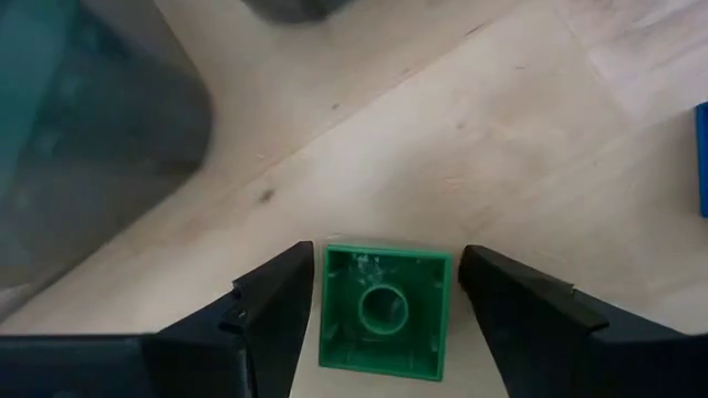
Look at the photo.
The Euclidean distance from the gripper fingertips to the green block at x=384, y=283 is 1.1 cm.
